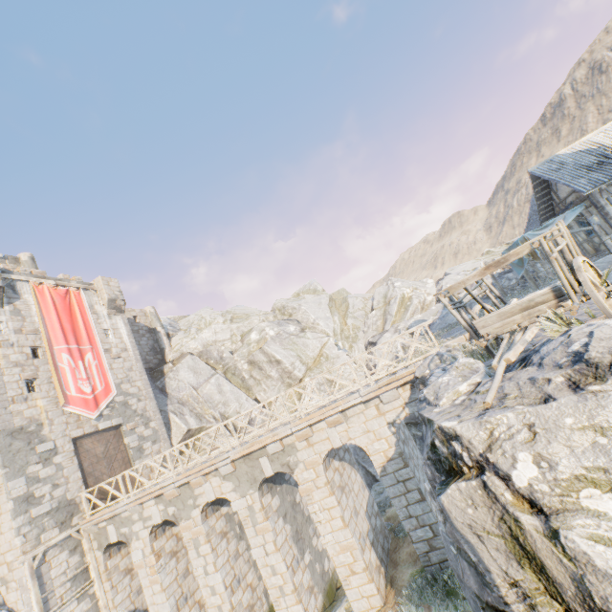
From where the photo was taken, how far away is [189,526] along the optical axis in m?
13.0

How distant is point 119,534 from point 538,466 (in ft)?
60.0

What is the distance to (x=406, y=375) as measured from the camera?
10.7m

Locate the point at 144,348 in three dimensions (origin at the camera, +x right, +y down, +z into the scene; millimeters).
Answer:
(-14555, 3844, 27641)

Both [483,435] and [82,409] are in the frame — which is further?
[82,409]

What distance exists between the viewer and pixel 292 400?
2816cm

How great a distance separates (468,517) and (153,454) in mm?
21804

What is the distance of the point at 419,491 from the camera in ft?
34.1

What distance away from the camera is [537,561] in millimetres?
2451

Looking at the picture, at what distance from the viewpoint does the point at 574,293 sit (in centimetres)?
423

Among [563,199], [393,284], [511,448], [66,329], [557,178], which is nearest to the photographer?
[511,448]

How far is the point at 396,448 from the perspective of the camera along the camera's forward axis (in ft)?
35.2

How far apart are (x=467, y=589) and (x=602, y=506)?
7.74m

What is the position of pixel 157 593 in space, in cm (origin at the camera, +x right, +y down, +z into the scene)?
(-645, 1246, 1327)

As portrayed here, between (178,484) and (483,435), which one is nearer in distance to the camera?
(483,435)

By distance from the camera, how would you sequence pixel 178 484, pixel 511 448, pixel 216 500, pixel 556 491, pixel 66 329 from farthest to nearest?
pixel 66 329 → pixel 216 500 → pixel 178 484 → pixel 511 448 → pixel 556 491

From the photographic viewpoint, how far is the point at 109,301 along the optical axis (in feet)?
73.5

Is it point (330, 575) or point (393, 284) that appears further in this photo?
point (393, 284)

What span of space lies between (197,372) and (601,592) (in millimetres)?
28617

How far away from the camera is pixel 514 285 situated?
2627 centimetres

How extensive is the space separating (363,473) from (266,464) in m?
13.2

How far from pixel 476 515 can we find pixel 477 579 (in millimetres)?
2046

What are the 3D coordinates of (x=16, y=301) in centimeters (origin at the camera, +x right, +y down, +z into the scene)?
(-1628, -24, 1722)
